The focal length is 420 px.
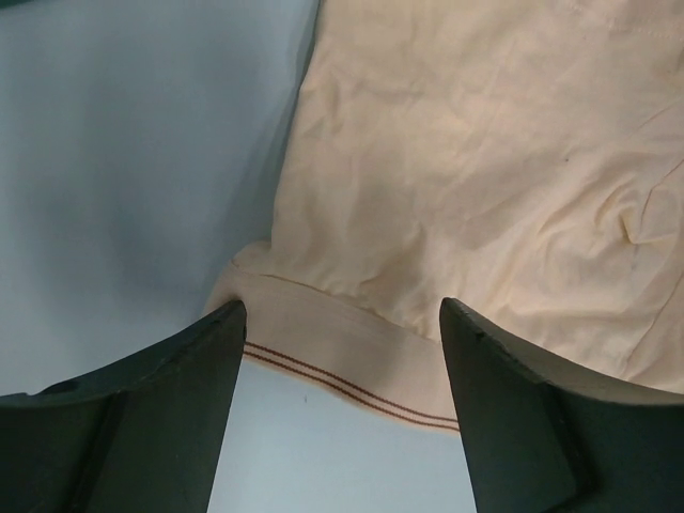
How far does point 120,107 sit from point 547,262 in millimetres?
186

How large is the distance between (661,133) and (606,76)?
42 millimetres

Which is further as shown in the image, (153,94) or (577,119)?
(577,119)

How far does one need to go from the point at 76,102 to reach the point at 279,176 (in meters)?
0.066

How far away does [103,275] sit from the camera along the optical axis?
0.450 feet

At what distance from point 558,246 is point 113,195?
188 mm

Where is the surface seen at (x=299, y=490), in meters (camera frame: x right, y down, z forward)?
(-0.018, 0.097, 0.172)

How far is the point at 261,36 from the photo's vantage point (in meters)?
0.142

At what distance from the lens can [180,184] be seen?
14.1 cm

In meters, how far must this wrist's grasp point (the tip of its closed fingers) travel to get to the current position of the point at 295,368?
0.033

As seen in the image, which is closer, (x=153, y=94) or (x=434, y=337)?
(x=153, y=94)

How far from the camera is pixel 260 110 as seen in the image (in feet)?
0.477

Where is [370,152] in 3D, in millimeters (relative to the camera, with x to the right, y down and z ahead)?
(11, -40, 160)

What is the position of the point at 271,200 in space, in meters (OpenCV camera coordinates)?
(-0.026, -0.020, 0.152)

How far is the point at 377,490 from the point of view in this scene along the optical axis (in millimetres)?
185

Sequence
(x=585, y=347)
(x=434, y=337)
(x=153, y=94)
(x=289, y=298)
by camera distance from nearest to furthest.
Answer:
1. (x=153, y=94)
2. (x=289, y=298)
3. (x=434, y=337)
4. (x=585, y=347)

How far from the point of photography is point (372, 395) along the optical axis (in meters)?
0.173

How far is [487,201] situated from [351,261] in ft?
0.220

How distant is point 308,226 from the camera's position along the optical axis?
156 millimetres

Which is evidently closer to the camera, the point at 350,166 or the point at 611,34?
the point at 350,166

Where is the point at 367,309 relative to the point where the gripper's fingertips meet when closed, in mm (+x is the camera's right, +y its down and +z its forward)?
(12, 4, 20)

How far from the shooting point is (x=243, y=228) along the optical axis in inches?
5.90

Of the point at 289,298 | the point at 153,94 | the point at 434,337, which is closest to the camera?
the point at 153,94

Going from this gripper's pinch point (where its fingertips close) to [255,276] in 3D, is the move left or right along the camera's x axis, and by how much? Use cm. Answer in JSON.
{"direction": "left", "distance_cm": 3.0}

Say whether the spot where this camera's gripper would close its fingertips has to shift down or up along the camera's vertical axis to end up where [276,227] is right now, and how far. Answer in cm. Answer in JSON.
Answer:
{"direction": "up", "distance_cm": 2.8}

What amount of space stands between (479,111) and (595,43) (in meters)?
0.070

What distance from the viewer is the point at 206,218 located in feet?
0.476
